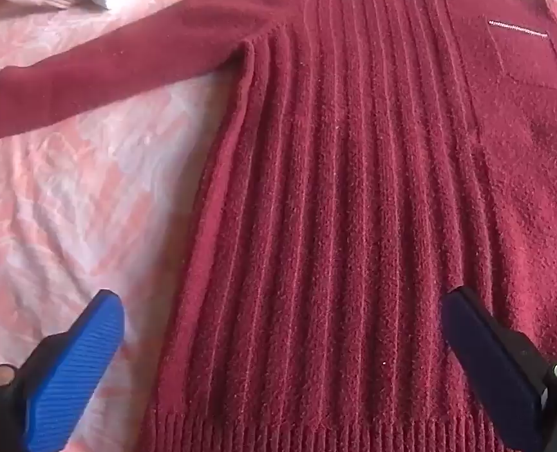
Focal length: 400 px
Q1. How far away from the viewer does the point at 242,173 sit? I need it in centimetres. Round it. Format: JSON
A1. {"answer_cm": 30}

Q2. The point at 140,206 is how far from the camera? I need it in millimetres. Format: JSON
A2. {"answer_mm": 307}

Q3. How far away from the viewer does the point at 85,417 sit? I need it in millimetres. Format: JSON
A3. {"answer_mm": 232}

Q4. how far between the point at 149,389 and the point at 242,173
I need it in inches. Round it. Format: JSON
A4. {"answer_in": 7}

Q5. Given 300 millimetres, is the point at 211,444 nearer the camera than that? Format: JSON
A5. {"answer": true}

